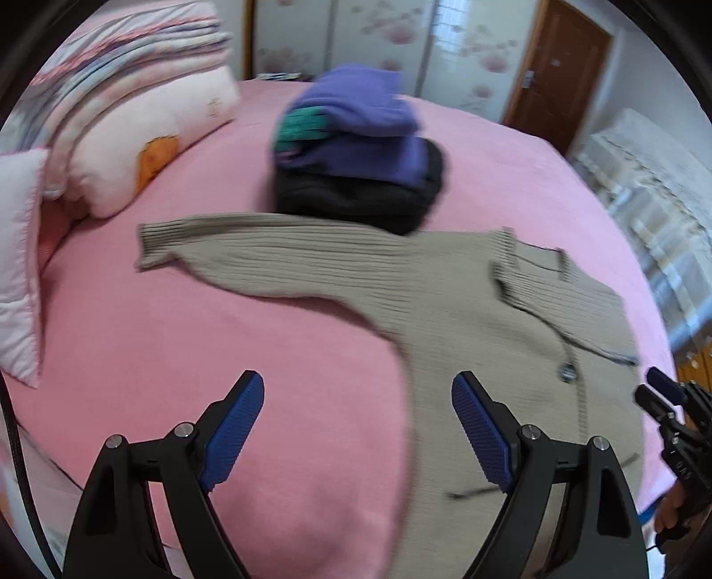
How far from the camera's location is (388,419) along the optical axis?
10.83 inches

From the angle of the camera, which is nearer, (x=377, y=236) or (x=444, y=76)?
(x=377, y=236)

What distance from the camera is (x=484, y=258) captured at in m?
0.416

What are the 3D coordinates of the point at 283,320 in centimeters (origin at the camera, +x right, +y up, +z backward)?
(-8.7, -2.3, -33.0)

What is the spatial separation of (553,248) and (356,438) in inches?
22.12

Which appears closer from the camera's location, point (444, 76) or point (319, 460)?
point (319, 460)

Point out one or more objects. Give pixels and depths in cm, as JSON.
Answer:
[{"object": "beige knit cardigan", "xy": [481, 312], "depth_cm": 35.6}, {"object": "pink bed", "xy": [276, 339], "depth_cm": 31.4}, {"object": "pillows", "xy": [147, 134], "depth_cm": 38.3}]

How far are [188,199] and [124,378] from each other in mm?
363

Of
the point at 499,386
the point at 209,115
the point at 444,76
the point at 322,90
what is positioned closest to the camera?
the point at 499,386

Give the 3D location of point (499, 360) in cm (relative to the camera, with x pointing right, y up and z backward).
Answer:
(18.9, -7.7, -31.6)

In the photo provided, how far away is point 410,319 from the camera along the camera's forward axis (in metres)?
0.342

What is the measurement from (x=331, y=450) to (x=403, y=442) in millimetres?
76

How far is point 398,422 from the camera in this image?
274mm

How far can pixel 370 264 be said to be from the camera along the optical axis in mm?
386

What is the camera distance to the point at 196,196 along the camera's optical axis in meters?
0.454

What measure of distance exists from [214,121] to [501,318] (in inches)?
34.41

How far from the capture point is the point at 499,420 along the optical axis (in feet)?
0.251

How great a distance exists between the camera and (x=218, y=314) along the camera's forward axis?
1.051ft
